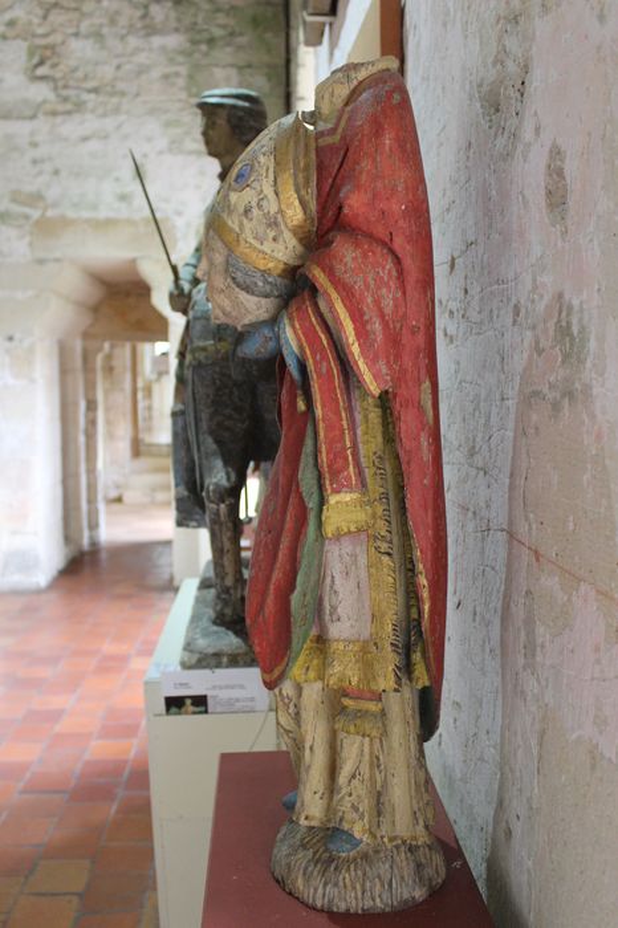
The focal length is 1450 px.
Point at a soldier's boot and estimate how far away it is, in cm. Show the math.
Location: (227, 564)
Endpoints: (223, 500), (231, 630)
Span in the image = √((231 - 223)² + (630 - 500)²) = 130 px
Real span ≈ 28.7 cm
Depth = focal length · real span / span in the image = 1450 · 28.7 / 130 = 320.1 cm
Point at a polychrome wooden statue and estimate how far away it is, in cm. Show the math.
Location: (342, 483)
Endpoints: (329, 78), (362, 907)
Span in the image = √((362 - 329)² + (907 - 78)²) = 830 px
Real span ≈ 118.2 cm
Depth = focal length · real span / span in the image = 1450 · 118.2 / 830 = 206.5 cm
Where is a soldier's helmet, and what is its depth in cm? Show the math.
Location: (238, 110)
Endpoints: (204, 90), (265, 126)
Span in the image = √((265 - 204)² + (126 - 90)²) = 71 px
Real span ≈ 14.6 cm
Depth = focal length · real span / span in the image = 1450 · 14.6 / 71 = 298.2 cm
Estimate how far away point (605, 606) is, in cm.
182.2
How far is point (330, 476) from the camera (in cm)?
204.6
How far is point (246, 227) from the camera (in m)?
2.074
